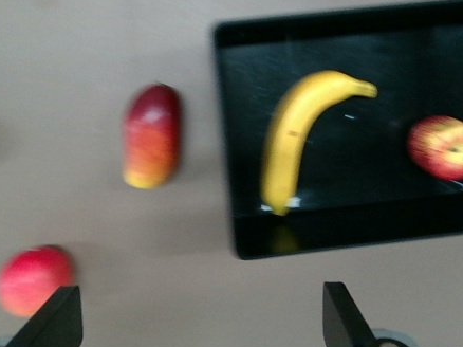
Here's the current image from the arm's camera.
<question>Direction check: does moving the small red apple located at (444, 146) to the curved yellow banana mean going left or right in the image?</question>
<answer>left</answer>
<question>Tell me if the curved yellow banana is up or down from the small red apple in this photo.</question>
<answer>up</answer>
